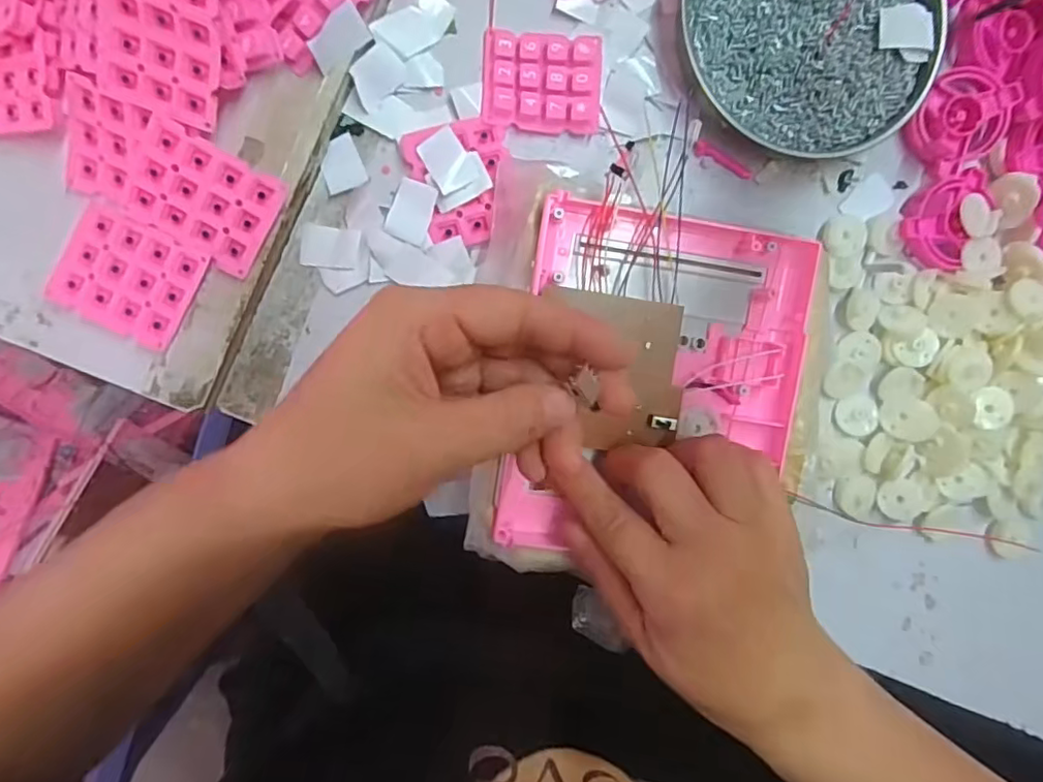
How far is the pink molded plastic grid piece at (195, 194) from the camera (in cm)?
27.7
